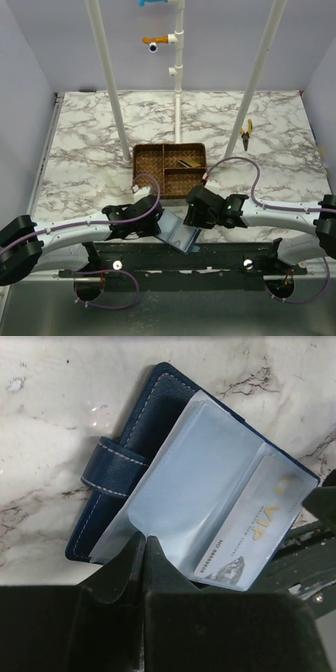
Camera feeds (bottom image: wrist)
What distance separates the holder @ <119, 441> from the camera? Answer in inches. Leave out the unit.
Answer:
4.8
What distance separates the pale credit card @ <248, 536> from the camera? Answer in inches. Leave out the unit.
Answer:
7.1
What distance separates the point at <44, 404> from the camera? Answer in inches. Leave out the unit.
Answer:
4.2
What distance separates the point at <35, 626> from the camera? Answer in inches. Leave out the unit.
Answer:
1.2
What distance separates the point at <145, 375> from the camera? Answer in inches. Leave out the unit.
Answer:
4.7
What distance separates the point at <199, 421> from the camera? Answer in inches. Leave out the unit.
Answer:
4.7
